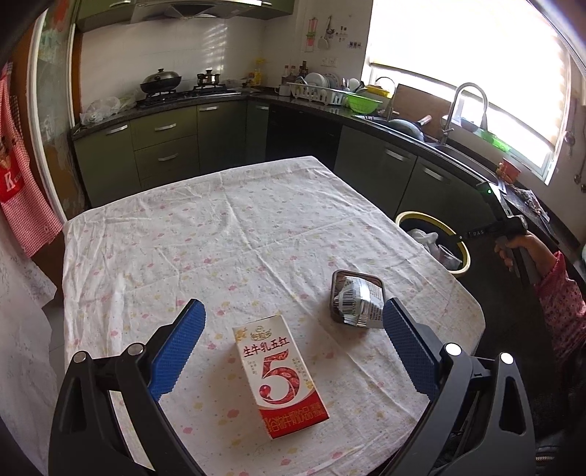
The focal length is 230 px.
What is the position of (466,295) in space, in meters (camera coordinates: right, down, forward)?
(0.304, 0.094, 0.295)

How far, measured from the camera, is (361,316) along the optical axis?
0.688 feet

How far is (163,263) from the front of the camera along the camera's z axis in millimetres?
284

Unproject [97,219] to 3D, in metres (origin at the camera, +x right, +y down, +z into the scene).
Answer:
(-0.363, -0.042, 0.304)

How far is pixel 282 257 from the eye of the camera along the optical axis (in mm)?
322

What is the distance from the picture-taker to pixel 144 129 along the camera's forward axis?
3.482 ft

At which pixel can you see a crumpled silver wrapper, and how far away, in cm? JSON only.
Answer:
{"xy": [356, 300], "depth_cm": 21.4}

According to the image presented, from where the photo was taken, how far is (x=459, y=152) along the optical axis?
89.6cm

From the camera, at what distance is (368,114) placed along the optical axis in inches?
45.53

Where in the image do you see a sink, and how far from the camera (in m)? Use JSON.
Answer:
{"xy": [468, 160], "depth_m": 0.848}

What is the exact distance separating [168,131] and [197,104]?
10.25 inches

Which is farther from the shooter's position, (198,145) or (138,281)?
(198,145)

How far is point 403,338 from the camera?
0.083 metres

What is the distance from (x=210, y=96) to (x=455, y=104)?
1.510 m

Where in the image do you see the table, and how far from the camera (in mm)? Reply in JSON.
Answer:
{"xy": [219, 234], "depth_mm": 342}

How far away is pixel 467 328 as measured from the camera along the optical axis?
0.245 metres

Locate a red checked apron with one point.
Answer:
[14, 175]

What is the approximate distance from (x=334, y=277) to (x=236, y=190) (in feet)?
0.927

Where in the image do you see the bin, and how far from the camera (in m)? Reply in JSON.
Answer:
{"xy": [434, 239], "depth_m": 0.515}

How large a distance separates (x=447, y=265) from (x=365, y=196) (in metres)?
0.624

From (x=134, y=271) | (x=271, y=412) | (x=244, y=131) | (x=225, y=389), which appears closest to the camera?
(x=271, y=412)

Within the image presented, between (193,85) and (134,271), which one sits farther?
(193,85)
